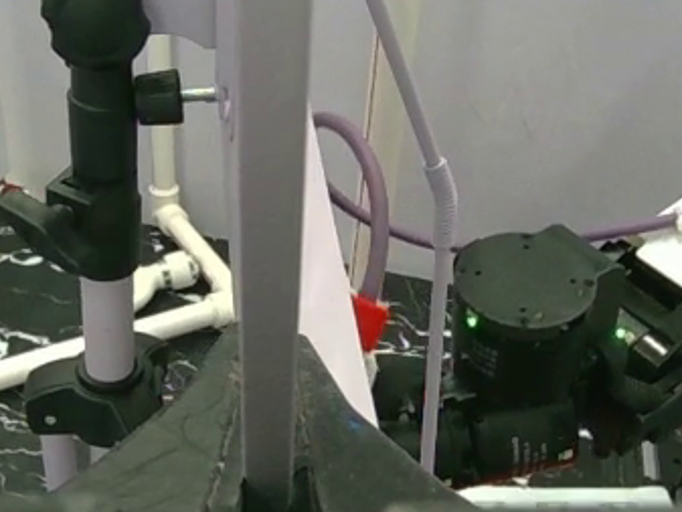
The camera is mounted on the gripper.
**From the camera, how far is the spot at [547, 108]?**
~84.8 centimetres

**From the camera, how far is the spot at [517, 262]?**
~36.9 centimetres

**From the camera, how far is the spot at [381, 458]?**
~8.9 centimetres

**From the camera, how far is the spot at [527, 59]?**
~82.3 centimetres

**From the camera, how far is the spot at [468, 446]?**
~38.9 centimetres

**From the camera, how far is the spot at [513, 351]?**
~35.6 centimetres

